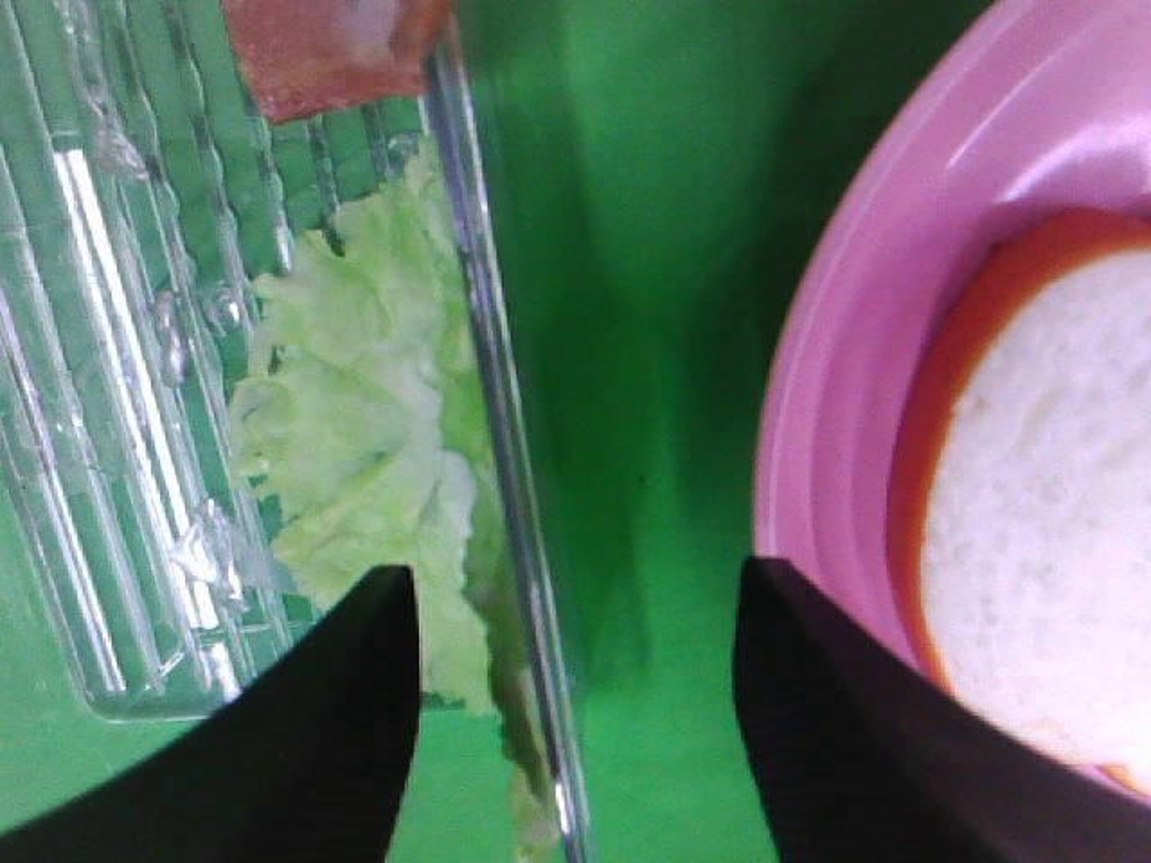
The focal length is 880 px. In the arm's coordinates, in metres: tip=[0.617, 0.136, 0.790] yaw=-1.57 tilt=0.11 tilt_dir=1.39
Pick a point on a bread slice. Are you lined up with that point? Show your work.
Bread slice: pixel (1020, 471)
Going straight down, the gripper lands at: (600, 456)
Offset right in the picture: about 0.068 m
Offset up in the picture: about 0.013 m
Picture right, in the arm's axes = (cos(yaw), sin(yaw)) = (cos(-1.57), sin(-1.57)) = (0.001, -1.000)
Picture up, in the arm's axes = (-sin(yaw), cos(yaw)) = (1.000, 0.001)
Move = offset right * picture right + offset up * picture up = 0.068 * (0.001, -1.000) + 0.013 * (1.000, 0.001) = (0.013, -0.068) m
Target = tip + move = (0.617, 0.136) + (0.013, -0.068) = (0.630, 0.068) m
Length of the move = sqrt(0.013^2 + (-0.068)^2) = 0.069 m
Lined up (within 0.02 m)? 0.069 >= 0.02, so no
